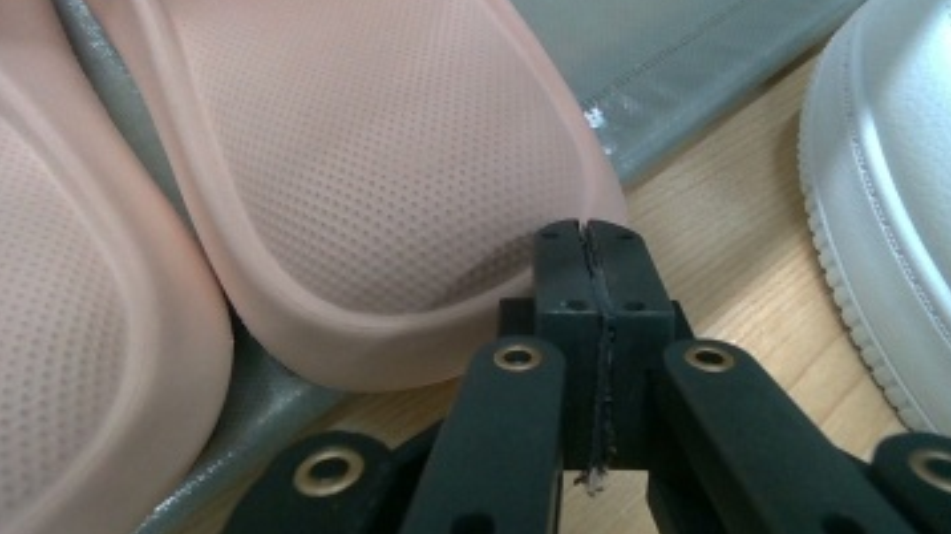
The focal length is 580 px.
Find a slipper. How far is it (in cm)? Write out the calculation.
Pixel: (381, 144)
Endpoints: (186, 205), (530, 33)
Size in pixels = √((530 − 186)² + (205 − 33)²) = 385 px
Actual size ≈ 8.9 cm
Depth = focal length × actual size / size in pixels = 580 × 8.9 / 385 = 13.4 cm
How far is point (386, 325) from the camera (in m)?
0.11
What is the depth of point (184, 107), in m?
0.13
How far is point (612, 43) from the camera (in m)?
0.19
